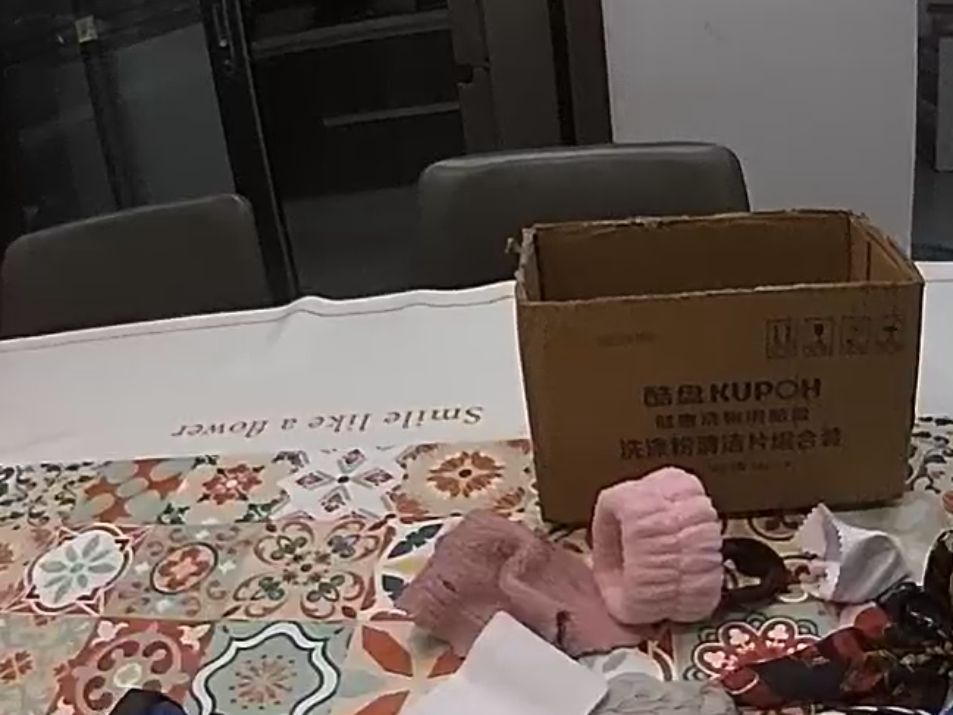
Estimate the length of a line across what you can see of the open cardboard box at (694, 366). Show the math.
Real size ≈ 23.2 cm
Edges: (522, 377), (919, 353)
Apparent size = √((919 − 522)² + (377 − 353)²) = 398 px
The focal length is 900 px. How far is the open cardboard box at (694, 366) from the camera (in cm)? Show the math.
Depth = focal length × real size ÷ apparent size = 900 × 23.2 ÷ 398 = 52.5 cm
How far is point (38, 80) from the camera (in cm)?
169.8
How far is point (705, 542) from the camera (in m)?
0.466
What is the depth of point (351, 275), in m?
2.927
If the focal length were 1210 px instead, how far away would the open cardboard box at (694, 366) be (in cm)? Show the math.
Depth = focal length × real size ÷ apparent size = 1210 × 23.2 ÷ 398 = 70.5 cm
